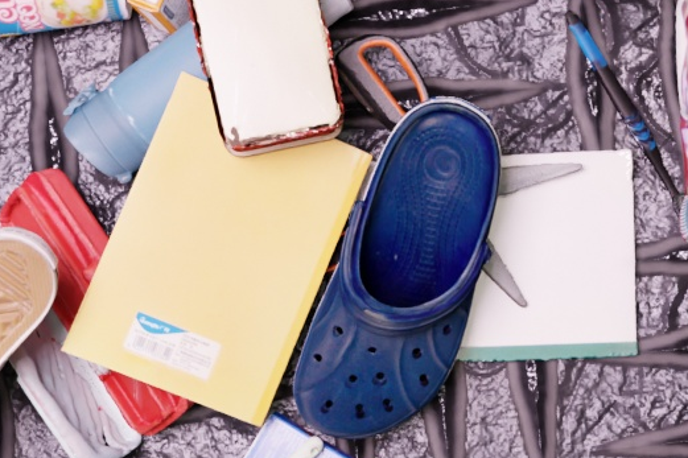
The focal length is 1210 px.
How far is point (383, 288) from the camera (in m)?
0.768
